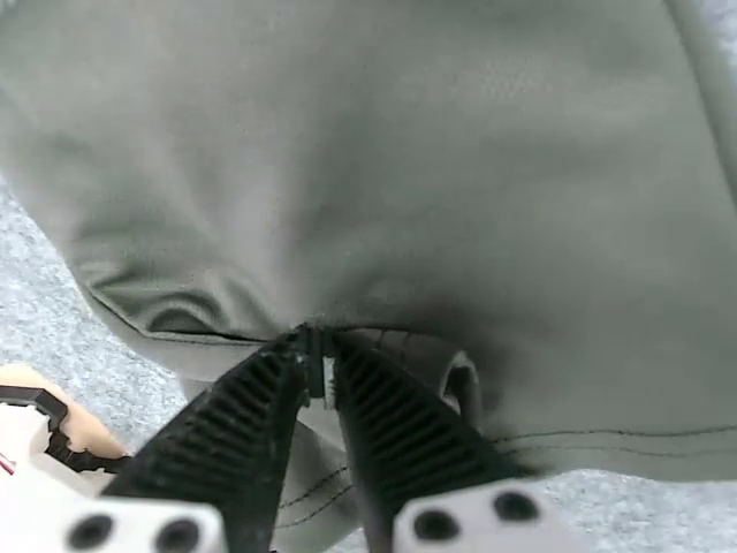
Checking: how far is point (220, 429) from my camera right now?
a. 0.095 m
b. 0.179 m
a. 0.095 m
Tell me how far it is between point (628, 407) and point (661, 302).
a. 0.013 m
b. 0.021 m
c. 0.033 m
c. 0.033 m
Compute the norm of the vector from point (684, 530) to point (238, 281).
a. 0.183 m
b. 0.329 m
a. 0.183 m
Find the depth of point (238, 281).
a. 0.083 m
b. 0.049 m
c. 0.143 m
c. 0.143 m
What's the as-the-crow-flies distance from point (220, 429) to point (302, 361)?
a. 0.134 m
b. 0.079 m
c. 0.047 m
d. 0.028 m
d. 0.028 m
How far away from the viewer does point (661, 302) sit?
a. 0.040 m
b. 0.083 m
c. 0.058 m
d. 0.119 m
d. 0.119 m
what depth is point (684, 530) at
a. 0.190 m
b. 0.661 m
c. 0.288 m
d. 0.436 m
a. 0.190 m
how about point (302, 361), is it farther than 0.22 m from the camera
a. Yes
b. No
b. No
